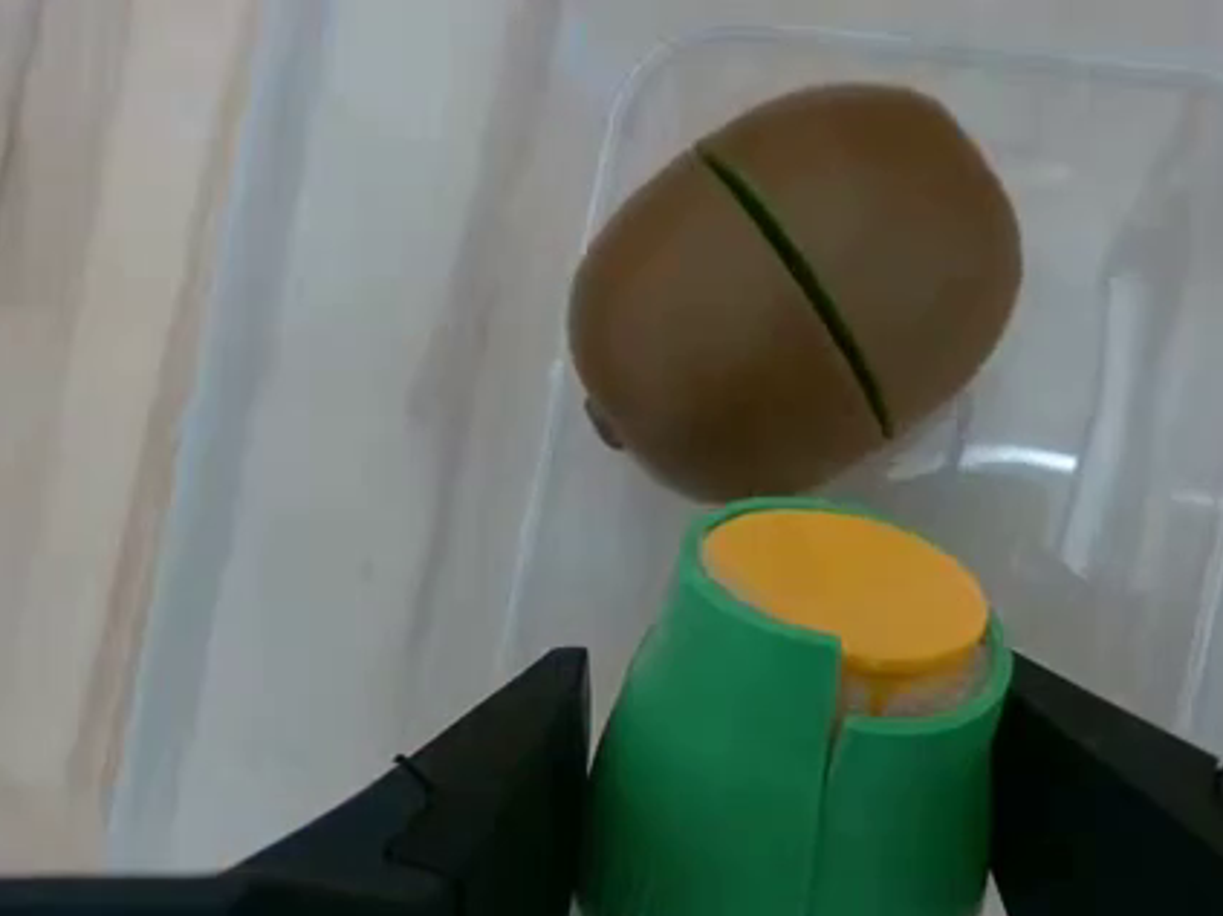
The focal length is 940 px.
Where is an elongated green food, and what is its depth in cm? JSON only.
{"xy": [796, 781], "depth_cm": 7.5}
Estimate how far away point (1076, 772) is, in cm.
7.7
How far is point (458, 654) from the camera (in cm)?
18.1
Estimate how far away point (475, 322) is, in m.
0.181
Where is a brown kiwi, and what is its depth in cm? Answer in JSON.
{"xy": [796, 290], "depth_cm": 12.0}
